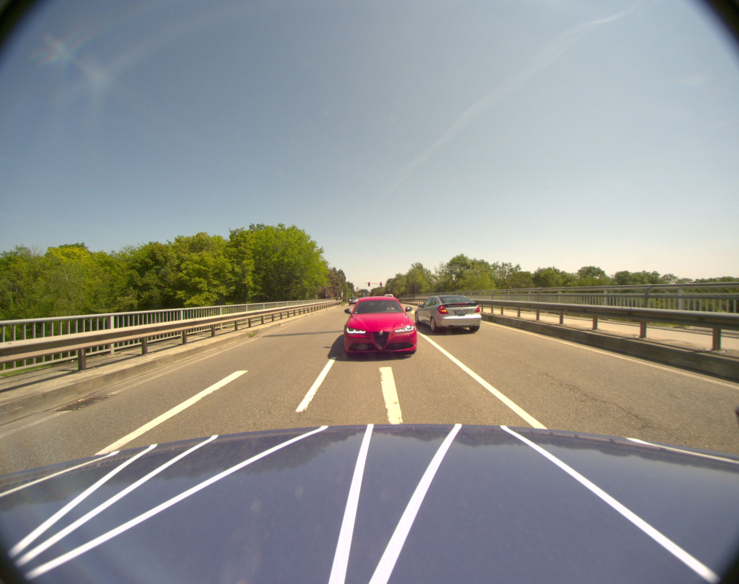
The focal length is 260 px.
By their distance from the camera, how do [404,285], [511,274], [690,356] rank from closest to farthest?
[690,356], [511,274], [404,285]

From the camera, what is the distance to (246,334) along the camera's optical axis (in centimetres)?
1040

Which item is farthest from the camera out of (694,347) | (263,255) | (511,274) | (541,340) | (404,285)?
(404,285)

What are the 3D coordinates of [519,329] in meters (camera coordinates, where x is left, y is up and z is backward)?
(-5.79, -1.34, -10.14)

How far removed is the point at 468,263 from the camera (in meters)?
49.1

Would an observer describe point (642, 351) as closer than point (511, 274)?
Yes

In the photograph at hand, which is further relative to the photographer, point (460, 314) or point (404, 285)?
point (404, 285)

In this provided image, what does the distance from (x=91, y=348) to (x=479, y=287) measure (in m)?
44.7

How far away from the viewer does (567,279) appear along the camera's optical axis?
5795 centimetres

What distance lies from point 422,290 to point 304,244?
2424 cm

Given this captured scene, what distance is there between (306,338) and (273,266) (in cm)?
3591

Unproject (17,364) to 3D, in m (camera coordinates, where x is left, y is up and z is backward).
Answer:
(5.25, -1.03, -3.85)

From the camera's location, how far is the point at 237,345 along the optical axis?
9.17m

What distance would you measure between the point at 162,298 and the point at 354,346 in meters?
36.7

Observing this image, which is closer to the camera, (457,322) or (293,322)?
(457,322)

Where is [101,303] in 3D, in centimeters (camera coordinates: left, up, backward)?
(3338, -107, -3209)

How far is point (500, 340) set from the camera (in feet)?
27.1

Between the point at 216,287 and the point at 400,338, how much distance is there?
3522cm

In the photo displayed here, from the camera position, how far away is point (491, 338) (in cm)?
856

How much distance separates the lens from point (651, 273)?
69.1m

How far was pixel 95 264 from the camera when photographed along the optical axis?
46202 millimetres

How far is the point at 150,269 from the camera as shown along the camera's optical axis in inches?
1357

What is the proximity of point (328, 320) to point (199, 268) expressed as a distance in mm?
23016
